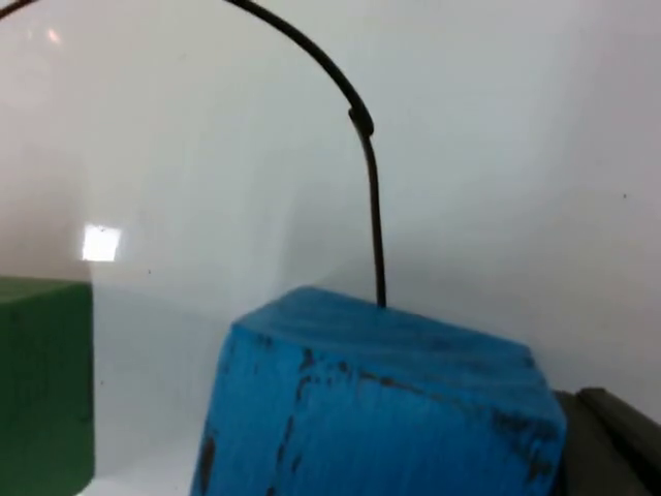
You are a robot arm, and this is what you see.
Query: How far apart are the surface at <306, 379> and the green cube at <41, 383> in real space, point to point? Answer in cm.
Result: 7
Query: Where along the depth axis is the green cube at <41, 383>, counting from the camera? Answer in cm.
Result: 13
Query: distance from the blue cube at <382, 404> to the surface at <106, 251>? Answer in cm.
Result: 9
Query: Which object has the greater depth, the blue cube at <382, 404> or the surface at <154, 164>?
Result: surface at <154, 164>
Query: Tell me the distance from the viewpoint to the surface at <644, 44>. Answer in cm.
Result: 12
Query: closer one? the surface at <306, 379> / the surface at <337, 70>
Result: surface at <306, 379>
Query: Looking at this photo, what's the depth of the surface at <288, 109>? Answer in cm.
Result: 14
